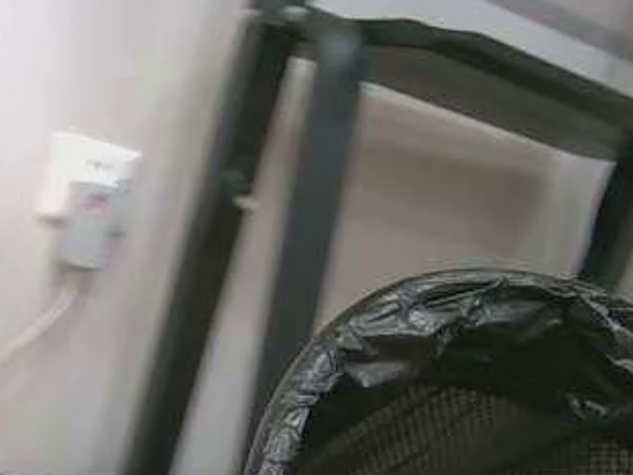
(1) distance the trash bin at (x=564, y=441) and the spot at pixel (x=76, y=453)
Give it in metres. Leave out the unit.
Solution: 0.701
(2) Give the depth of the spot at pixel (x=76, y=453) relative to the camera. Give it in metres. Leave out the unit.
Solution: 0.855
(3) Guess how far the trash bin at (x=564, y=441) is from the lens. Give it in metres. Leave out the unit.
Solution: 0.274
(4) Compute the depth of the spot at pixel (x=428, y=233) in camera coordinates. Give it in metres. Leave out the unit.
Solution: 1.019
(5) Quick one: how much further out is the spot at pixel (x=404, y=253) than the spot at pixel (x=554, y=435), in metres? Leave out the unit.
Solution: 0.734
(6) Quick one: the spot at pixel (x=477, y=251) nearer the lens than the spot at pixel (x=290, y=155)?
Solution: No
